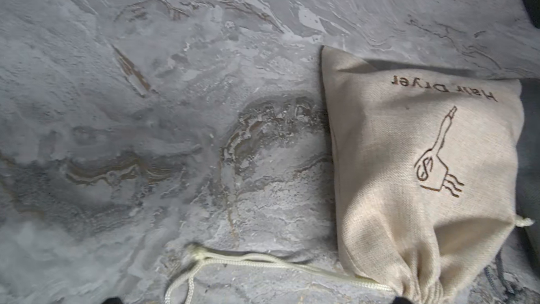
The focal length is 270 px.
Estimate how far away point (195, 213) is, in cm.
22.4
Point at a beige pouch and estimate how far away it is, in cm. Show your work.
Location: (425, 130)
Opposite edges: (335, 173), (514, 184)
Size in the image = √((514 - 335)² + (184 - 173)²) = 179 px
Real size ≈ 15.0 cm
Depth = focal length × real size / size in the image = 270 × 15.0 / 179 = 22.6 cm
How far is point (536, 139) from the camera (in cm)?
29.4
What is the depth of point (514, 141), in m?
0.237
